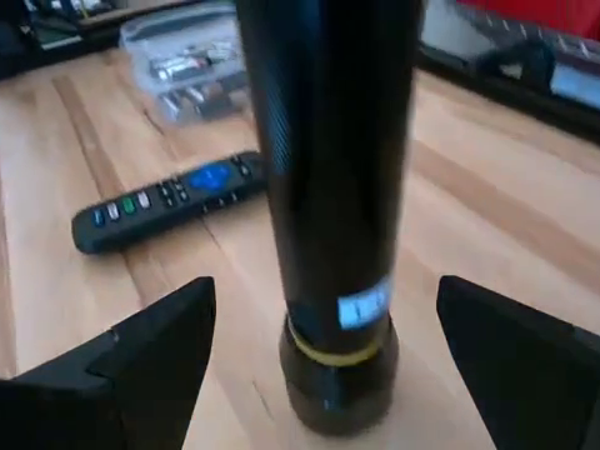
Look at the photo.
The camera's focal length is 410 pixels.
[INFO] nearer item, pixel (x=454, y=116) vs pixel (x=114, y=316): Pixel (x=114, y=316)
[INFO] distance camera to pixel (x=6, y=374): 204 millimeters
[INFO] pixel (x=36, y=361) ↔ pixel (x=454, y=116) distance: 348 millimeters
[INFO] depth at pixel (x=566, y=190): 271 millimeters
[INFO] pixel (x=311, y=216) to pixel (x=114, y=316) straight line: 176 millimeters
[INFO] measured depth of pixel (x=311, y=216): 98 millimeters
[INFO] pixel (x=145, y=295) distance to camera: 235 millimeters
